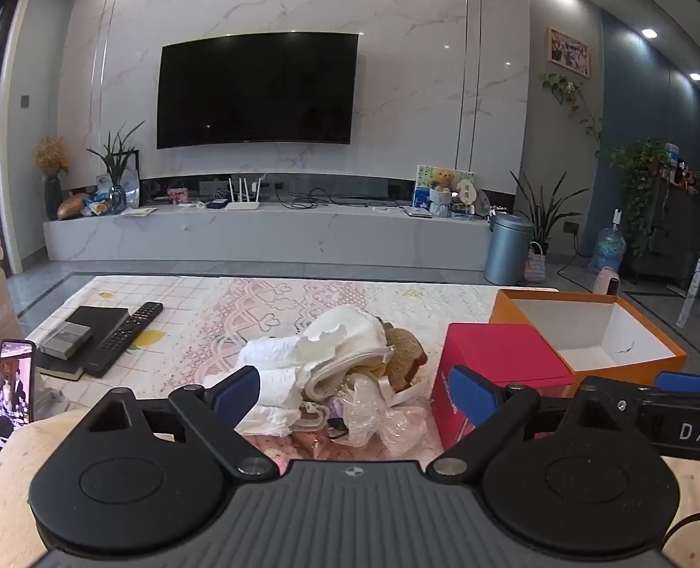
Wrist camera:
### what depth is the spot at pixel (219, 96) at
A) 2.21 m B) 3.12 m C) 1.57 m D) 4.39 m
C

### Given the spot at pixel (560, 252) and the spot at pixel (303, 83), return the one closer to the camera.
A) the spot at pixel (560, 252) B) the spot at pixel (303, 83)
B

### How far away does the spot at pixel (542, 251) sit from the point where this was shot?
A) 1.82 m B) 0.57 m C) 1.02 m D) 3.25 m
A

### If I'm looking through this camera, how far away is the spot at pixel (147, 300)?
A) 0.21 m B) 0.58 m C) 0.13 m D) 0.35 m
B

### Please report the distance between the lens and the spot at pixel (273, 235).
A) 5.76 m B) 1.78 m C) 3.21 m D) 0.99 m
B

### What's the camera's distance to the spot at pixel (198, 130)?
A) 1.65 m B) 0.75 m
A

